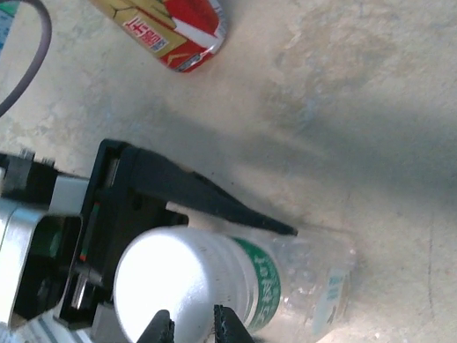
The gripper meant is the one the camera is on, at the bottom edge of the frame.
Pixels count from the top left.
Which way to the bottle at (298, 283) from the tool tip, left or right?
right
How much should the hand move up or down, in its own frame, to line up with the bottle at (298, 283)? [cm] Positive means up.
-2.3
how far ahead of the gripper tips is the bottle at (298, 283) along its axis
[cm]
4.6
